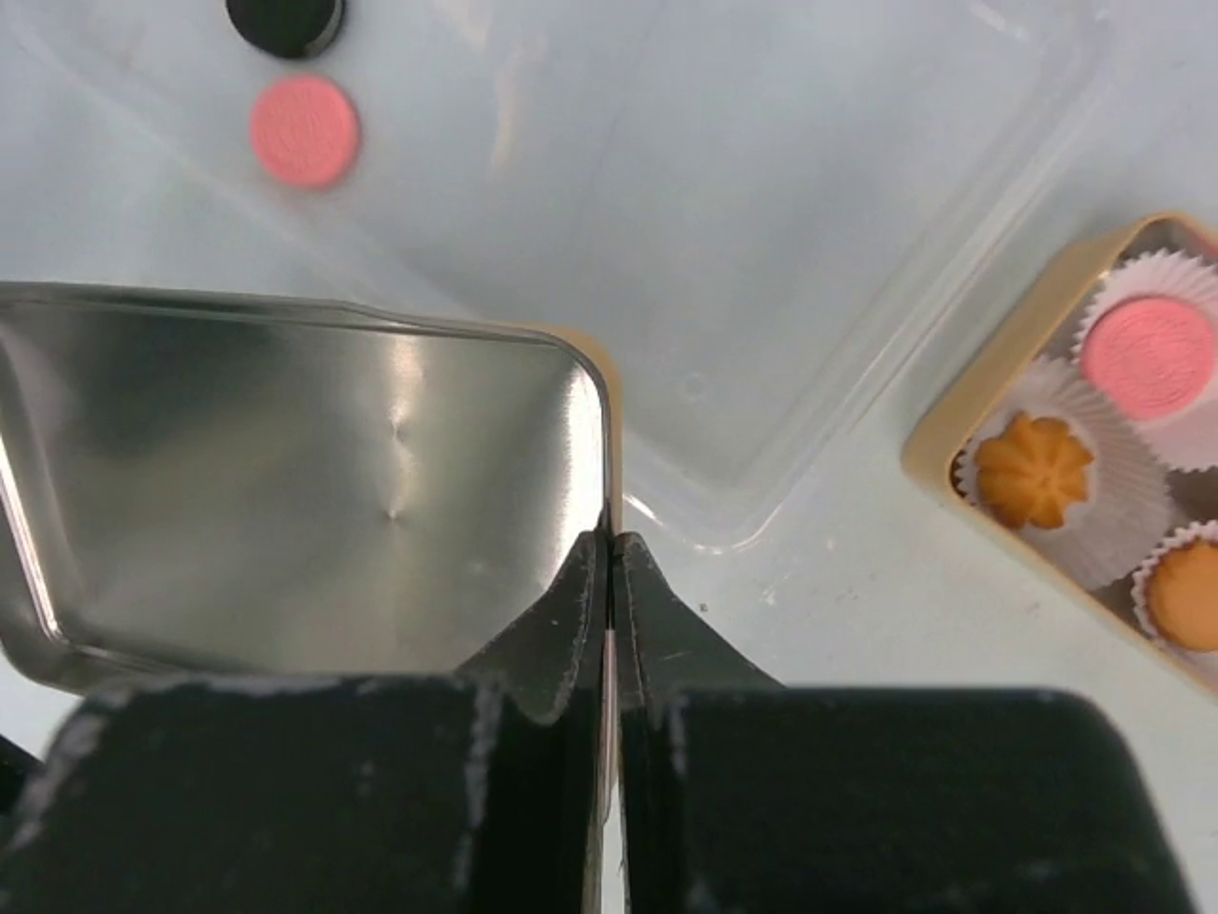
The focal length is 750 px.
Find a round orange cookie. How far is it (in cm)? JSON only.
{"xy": [1182, 589], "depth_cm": 27.2}
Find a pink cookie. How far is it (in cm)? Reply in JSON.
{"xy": [301, 122], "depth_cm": 29.8}
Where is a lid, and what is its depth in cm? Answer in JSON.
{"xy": [750, 191], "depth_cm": 29.1}
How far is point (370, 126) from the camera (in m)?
0.303
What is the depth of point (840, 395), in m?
0.297
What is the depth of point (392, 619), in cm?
19.2
